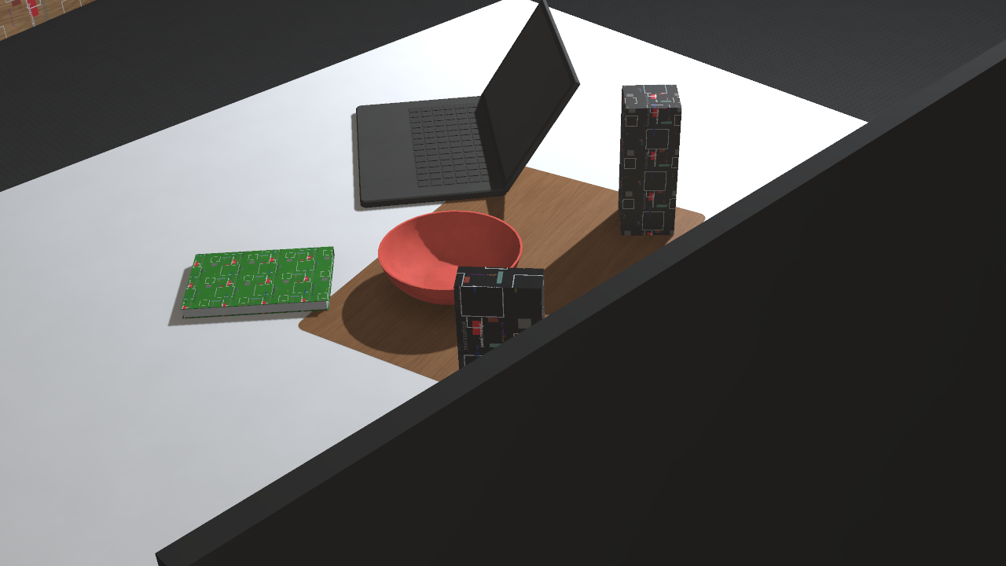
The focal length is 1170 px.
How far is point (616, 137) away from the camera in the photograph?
1872mm

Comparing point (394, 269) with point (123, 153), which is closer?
point (394, 269)

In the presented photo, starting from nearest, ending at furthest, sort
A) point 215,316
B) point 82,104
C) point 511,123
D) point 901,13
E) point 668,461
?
point 668,461
point 215,316
point 511,123
point 82,104
point 901,13

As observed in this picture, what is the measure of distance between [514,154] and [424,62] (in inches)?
18.57

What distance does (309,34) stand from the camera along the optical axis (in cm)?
408.9

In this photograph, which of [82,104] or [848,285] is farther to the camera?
[82,104]

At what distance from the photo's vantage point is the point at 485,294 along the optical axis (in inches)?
48.77

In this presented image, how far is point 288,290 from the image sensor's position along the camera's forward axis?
1.52 meters

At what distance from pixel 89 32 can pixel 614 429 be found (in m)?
3.79

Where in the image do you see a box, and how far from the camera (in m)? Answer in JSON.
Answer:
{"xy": [648, 159], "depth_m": 1.562}

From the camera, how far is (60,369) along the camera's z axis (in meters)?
1.43

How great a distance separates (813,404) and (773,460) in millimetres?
65

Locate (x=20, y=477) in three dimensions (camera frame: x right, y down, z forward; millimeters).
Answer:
(-524, 211, 1272)

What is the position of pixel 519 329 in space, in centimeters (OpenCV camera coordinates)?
(1.8, 5.0, 126.2)

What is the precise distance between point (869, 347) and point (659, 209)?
52.3 cm

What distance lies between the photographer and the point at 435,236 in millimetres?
1593

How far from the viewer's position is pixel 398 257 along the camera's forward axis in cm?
155.5

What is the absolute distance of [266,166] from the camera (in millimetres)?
1827

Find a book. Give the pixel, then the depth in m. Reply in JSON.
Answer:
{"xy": [259, 282], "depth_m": 1.537}
